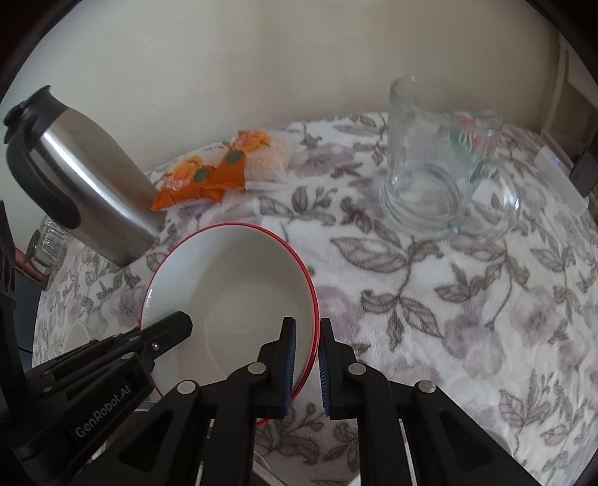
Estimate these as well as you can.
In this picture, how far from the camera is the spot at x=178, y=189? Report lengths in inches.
Around 9.0 in

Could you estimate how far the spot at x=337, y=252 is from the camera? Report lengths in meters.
Around 0.185 m

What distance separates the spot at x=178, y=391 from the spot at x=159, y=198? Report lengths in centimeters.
Around 25.1 cm

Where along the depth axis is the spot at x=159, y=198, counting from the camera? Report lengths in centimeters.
Around 23.3 cm

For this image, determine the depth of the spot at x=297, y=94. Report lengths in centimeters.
Around 27.9 cm

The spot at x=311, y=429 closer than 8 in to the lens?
Yes

